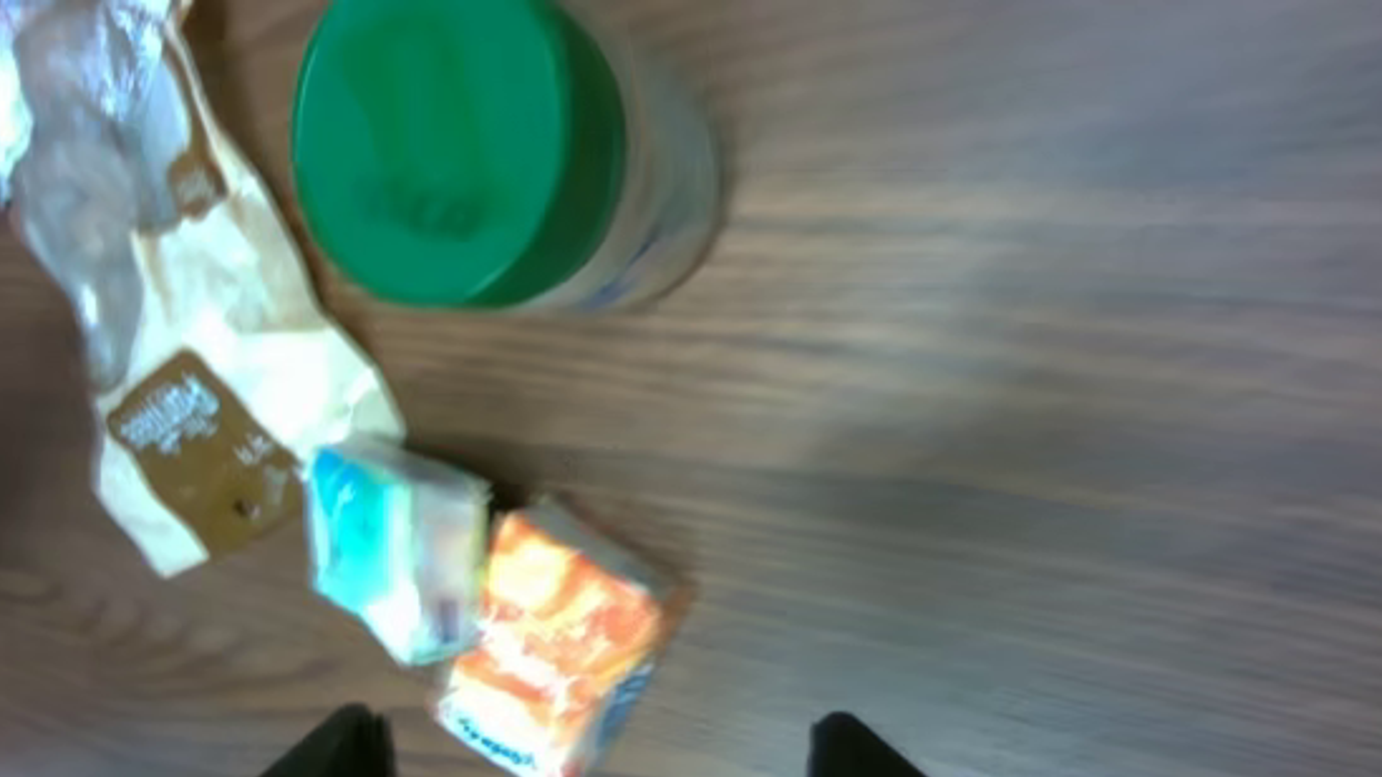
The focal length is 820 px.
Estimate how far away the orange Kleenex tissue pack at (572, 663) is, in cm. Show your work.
True size ≈ 5.2 cm
Opposite edges: (484, 607), (635, 703)
Size in the image = √((635 - 484)² + (703 - 607)²) = 179 px
Distance = focal length × true size / size in the image = 820 × 5.2 / 179 = 23.8 cm
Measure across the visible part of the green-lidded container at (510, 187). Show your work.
True size ≈ 9.7 cm
Opposite edges: (293, 155), (714, 155)
Size in the image = 714 - 293 = 421 px
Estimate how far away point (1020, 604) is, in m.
0.197
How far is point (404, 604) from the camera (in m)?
0.240
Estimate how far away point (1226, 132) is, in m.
0.165
